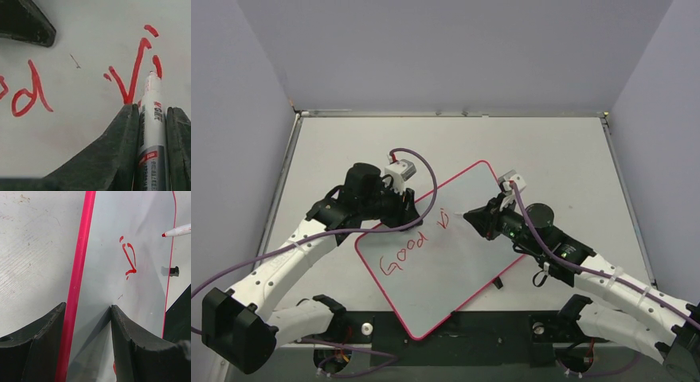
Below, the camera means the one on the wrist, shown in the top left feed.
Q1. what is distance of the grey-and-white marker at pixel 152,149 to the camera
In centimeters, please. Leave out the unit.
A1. 11.3

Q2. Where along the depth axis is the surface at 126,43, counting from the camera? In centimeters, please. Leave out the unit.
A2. 22.2

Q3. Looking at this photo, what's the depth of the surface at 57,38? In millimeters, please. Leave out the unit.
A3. 242

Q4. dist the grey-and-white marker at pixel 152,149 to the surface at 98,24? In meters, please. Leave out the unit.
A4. 0.130

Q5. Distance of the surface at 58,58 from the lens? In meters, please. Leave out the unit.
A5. 0.244

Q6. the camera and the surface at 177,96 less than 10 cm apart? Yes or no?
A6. no

